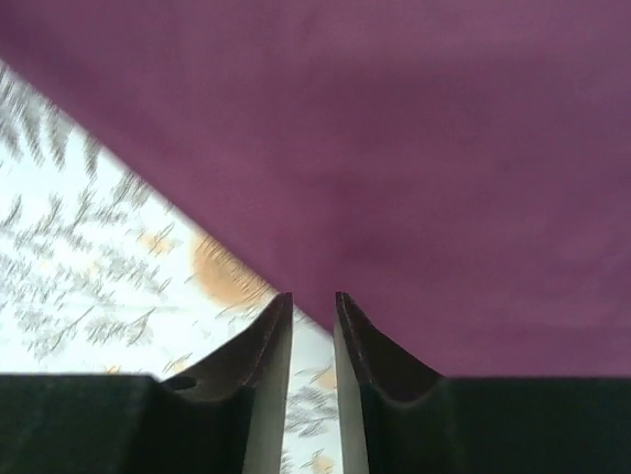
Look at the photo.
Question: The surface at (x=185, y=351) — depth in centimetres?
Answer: about 24.1cm

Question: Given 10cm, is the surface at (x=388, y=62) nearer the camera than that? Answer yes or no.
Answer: no

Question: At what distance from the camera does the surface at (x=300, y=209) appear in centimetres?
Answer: about 19.5cm

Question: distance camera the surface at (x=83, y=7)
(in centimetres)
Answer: about 18.7cm

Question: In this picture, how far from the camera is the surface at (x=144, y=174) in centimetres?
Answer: about 20.9cm

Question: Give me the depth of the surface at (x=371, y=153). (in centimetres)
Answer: about 18.0cm

